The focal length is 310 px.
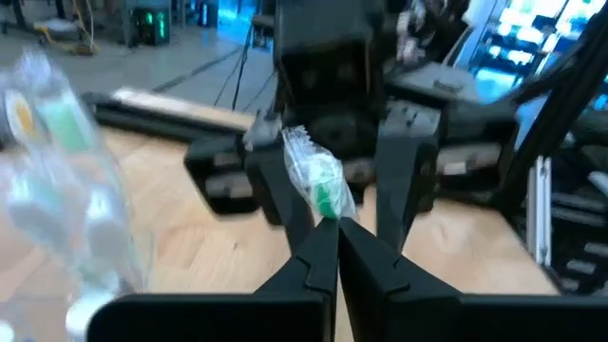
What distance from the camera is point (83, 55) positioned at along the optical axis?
331.6 cm

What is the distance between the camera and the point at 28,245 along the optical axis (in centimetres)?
28.5

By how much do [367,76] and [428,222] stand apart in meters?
0.336

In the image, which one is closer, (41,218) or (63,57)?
(41,218)

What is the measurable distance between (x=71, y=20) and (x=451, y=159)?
5.078 m

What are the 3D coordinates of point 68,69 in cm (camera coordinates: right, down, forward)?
(-226.2, -99.2, 289.7)

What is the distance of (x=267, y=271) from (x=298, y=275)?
26.2cm

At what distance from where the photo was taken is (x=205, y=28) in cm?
548.9

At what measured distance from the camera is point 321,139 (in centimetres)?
17.9

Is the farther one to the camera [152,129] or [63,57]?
[63,57]

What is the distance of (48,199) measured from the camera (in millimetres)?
110

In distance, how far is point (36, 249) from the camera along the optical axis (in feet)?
0.932

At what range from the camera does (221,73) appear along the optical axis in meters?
3.707

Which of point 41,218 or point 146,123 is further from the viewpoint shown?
point 146,123

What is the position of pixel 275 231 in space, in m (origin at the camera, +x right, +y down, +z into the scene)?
(-0.037, 0.068, 0.366)

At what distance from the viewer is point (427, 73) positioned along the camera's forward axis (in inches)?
42.60

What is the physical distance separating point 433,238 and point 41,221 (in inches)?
16.05

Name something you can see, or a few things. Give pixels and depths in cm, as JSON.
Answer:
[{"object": "wrapped green toothbrush", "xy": [318, 182], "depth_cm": 10.8}]
